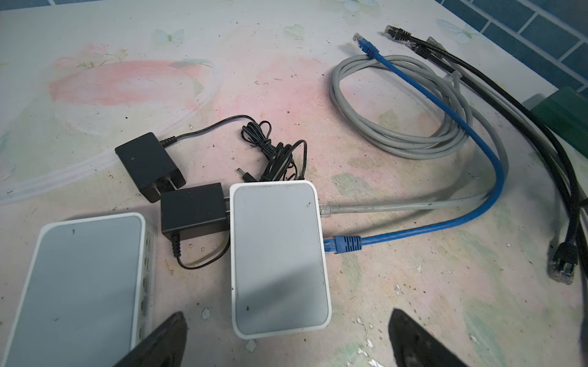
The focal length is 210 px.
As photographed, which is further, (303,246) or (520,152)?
(520,152)

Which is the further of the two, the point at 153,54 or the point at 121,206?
the point at 153,54

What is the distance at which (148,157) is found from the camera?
18.4cm

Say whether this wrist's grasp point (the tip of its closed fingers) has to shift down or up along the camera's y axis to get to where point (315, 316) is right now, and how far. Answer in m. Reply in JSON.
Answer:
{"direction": "down", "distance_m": 0.024}

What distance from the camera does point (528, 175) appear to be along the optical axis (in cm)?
27.0

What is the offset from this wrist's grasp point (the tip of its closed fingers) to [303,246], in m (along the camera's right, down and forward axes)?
(0.014, -0.018, 0.062)

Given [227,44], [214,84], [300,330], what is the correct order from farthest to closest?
[227,44]
[214,84]
[300,330]

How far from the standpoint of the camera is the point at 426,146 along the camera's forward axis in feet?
0.82

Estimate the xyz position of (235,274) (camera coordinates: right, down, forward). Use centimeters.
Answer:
(-3.6, 4.9, 14.5)

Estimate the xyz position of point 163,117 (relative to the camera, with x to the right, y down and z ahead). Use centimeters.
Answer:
(-14.2, -9.0, 23.8)

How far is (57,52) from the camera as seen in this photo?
10.32 inches

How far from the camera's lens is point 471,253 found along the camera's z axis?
210 mm

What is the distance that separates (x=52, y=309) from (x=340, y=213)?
227 mm

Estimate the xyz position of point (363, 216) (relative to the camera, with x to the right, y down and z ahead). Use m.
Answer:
(0.080, 0.015, 0.213)

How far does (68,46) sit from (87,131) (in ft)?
0.49

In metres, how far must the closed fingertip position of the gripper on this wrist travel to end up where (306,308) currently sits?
0.06

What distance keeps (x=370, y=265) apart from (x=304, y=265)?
7.7cm

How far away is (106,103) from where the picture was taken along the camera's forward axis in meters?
0.24

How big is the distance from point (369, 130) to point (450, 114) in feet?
0.43

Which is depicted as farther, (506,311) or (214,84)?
(214,84)

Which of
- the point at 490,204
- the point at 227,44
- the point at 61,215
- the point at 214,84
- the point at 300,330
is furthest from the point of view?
the point at 227,44

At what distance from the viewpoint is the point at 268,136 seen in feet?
0.80

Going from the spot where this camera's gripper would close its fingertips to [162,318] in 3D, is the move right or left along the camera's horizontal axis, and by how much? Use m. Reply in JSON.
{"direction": "left", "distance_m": 0.093}

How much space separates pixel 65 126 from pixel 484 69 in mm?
628

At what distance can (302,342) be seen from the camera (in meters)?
0.16

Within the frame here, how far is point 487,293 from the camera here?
0.20 m

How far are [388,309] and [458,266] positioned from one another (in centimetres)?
8.9
